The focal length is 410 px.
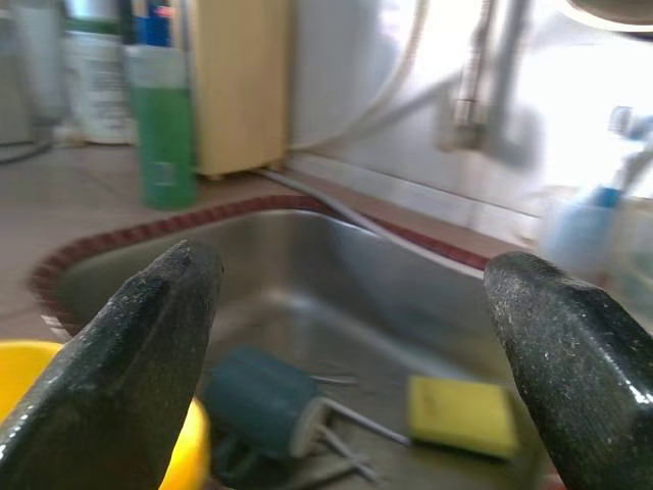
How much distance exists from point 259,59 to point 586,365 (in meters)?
0.558

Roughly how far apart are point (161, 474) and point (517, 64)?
1.542ft

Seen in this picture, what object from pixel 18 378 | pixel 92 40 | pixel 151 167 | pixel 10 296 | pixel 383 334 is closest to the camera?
pixel 18 378

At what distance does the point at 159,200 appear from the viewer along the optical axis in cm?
46.4

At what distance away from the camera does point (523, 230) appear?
0.452m

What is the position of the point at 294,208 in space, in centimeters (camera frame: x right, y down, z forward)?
(-4.1, -4.2, 54.2)

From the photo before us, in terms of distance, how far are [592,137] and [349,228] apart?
0.882ft

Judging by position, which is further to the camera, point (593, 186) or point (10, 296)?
point (593, 186)

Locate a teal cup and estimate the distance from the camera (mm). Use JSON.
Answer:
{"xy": [256, 404], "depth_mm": 349}

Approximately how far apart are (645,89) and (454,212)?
0.702 ft

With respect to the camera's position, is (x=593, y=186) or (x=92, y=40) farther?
(x=92, y=40)

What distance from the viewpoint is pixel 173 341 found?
0.071m

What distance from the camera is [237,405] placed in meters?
0.352

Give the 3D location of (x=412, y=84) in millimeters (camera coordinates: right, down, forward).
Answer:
(107, -190, 495)

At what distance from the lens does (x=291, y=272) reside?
55.3 centimetres

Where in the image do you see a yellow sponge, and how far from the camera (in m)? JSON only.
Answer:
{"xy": [464, 414], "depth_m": 0.387}

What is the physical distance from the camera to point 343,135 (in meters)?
0.582

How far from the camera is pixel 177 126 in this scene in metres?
0.440

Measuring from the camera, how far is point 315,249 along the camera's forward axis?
536mm
